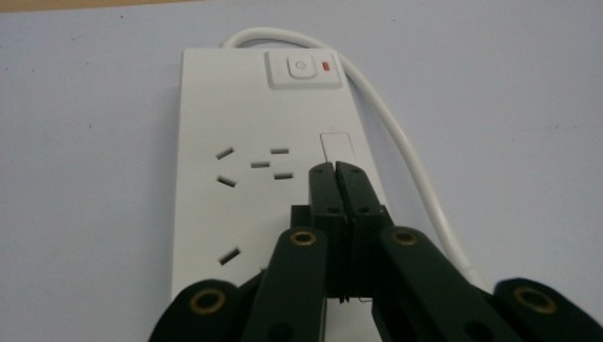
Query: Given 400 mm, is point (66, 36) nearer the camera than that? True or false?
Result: True
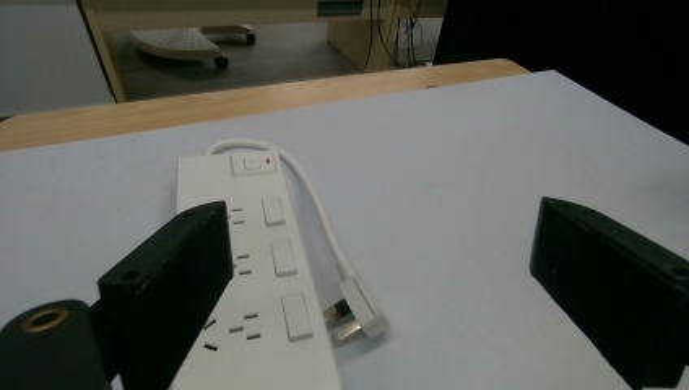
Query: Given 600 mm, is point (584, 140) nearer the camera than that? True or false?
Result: True
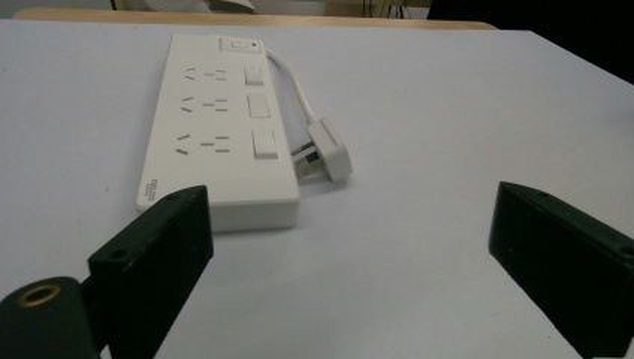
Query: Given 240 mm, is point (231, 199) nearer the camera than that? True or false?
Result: True
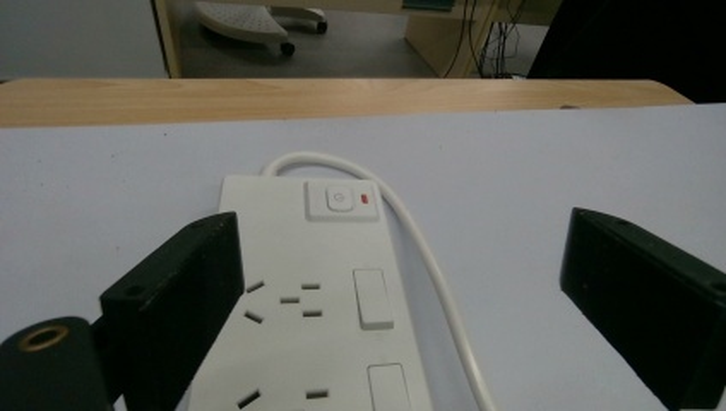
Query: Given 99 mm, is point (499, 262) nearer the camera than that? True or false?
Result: False
